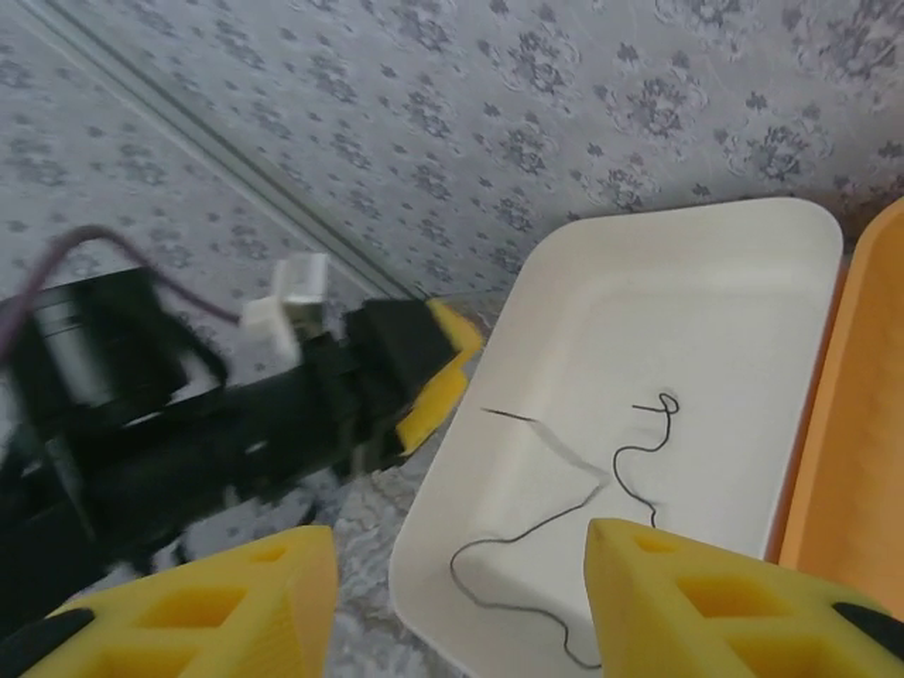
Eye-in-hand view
### If the camera pans steadily, which direction, right or left, makes the white tray located at (701, 304) drop out of view soonest?
Left.

### To set a sponge in the opposite half of the image from the part of the orange tray located at (842, 530), should the robot put it in the right or left half?
Left.

